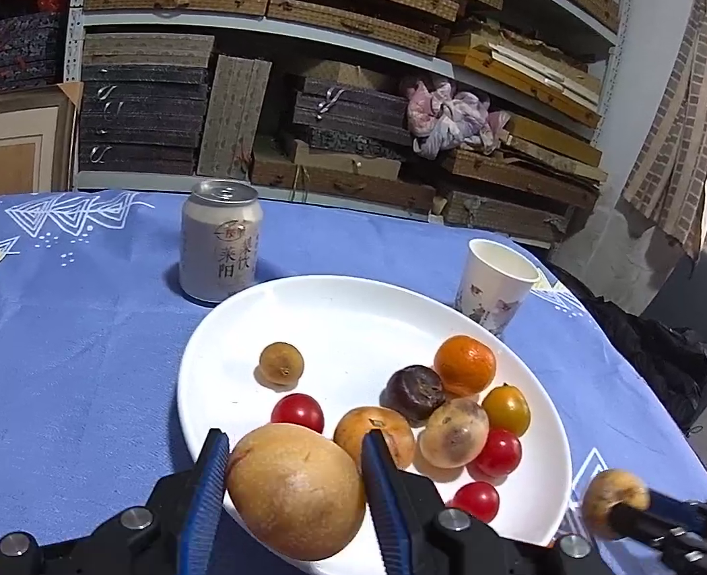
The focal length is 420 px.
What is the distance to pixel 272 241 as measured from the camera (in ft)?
1.405

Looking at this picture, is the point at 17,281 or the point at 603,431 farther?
the point at 603,431

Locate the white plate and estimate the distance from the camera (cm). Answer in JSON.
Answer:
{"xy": [347, 307], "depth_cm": 33.4}

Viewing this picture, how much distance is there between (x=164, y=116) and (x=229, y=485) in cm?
124.7

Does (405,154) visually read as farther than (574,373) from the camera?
Yes

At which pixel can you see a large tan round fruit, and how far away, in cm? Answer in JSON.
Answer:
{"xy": [297, 490], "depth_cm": 9.0}

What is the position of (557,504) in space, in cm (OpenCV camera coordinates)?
(12.5, 12.0, 19.7)

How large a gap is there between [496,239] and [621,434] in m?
0.390

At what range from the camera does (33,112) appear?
831mm

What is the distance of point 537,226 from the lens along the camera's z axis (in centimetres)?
149.3

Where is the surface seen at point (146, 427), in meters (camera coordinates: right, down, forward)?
(-0.117, 0.078, 0.205)

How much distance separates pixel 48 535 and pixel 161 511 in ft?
0.450

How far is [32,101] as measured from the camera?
82.1 centimetres

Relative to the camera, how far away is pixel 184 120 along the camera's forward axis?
1.104 metres

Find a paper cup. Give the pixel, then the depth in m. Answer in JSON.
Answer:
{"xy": [495, 286], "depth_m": 0.341}

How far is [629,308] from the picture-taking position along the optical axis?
1365 millimetres

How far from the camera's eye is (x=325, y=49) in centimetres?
118.7

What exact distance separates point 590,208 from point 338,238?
146.2cm

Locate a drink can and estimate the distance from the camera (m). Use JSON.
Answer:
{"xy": [221, 251], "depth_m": 0.302}

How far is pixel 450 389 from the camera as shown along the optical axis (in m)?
0.283

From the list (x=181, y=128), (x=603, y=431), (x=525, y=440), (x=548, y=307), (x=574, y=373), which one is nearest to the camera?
(x=525, y=440)
